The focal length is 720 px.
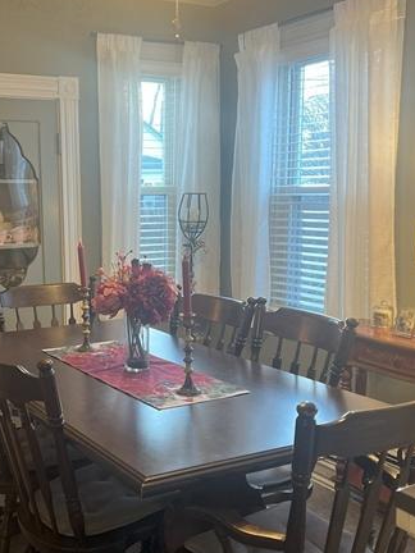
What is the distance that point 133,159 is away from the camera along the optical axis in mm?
4497

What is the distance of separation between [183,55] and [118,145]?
75 cm

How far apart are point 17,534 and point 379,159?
8.03 ft

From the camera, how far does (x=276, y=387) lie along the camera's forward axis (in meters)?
2.41

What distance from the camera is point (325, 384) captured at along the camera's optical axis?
8.10 feet

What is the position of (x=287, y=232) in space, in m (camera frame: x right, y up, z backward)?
(0.48, 0.26, -4.44)

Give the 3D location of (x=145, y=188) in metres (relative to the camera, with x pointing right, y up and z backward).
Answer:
(-0.41, 0.57, -4.71)

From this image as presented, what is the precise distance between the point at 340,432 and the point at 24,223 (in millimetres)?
3182

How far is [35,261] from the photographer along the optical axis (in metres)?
4.35

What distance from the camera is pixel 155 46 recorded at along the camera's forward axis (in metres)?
4.63

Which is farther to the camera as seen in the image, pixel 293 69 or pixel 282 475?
pixel 293 69

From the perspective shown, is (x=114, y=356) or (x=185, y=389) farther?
(x=114, y=356)

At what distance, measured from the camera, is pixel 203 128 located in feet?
15.6

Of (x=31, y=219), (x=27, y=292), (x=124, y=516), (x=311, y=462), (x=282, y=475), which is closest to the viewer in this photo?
(x=311, y=462)

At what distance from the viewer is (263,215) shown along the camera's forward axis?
449 centimetres

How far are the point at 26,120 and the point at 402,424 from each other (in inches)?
129

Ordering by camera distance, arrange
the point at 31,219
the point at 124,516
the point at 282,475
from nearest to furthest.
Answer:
1. the point at 124,516
2. the point at 282,475
3. the point at 31,219

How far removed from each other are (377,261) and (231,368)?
135 cm

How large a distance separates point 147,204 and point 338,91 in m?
1.47

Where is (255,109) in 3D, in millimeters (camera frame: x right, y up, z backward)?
(281, 999, -4454)

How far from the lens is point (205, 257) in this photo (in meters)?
4.84

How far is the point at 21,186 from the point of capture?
4280mm

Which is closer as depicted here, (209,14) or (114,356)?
(114,356)
